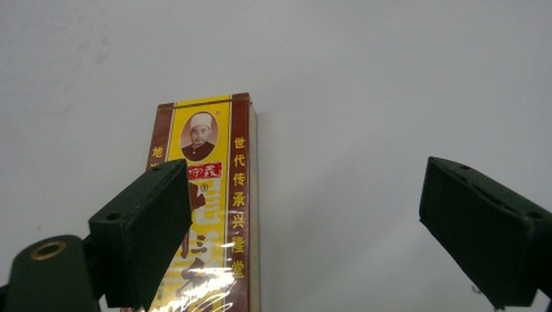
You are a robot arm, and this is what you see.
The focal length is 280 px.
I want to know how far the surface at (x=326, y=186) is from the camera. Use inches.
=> Close to 6.3 inches.
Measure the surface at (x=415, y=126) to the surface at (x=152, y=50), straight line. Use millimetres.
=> Close to 213 millimetres.
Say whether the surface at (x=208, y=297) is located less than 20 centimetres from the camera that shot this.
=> Yes
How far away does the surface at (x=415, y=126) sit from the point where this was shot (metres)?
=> That's 0.170 metres.
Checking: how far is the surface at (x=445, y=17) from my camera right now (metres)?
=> That's 0.206 metres.
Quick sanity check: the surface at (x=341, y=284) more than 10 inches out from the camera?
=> No
